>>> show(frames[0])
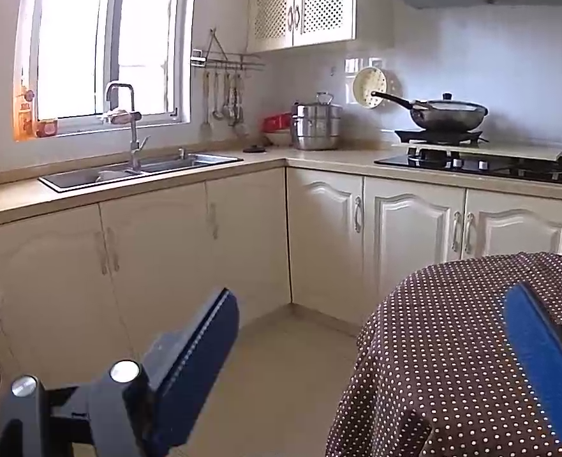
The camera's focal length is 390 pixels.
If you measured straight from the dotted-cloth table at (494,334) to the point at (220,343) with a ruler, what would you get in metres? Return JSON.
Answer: {"result_m": 0.48}
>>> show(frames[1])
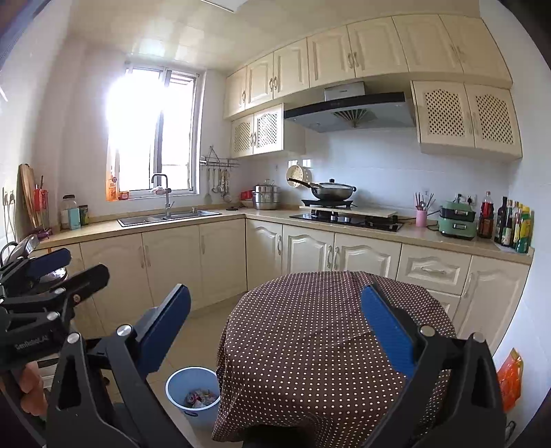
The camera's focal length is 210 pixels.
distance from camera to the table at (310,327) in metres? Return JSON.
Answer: {"result_m": 0.43}
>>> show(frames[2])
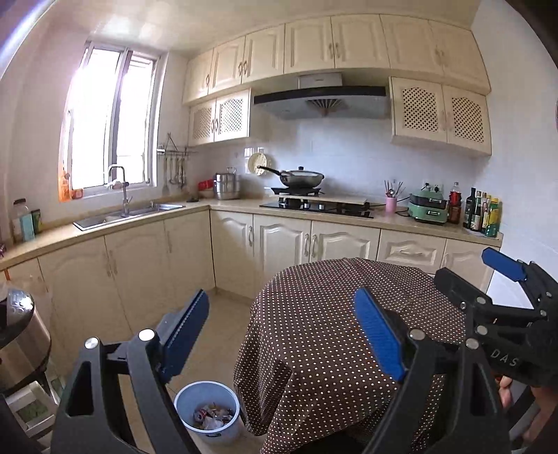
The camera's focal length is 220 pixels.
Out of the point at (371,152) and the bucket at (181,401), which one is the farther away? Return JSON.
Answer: {"result": "point at (371,152)"}
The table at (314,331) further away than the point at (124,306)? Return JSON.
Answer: {"result": false}
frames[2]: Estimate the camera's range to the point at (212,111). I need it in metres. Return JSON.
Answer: {"result_m": 1.69}
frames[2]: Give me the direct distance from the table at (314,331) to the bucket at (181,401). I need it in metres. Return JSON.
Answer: {"result_m": 0.65}
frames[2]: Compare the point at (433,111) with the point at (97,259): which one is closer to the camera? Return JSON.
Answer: {"result": "point at (97,259)"}
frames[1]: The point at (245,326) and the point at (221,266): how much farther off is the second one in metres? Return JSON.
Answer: {"result_m": 1.20}
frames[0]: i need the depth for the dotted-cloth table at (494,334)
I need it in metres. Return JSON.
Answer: {"result_m": 0.47}
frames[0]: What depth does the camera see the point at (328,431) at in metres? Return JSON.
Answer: {"result_m": 1.19}
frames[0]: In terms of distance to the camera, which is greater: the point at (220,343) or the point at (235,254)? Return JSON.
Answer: {"result": "point at (235,254)"}
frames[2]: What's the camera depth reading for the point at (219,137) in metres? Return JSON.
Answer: {"result_m": 1.72}
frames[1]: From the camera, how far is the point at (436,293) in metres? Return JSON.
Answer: {"result_m": 0.82}
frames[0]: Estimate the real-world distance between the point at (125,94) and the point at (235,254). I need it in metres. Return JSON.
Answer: {"result_m": 0.89}
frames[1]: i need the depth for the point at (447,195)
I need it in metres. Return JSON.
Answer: {"result_m": 1.13}
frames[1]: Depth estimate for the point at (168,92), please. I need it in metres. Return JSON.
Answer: {"result_m": 1.64}
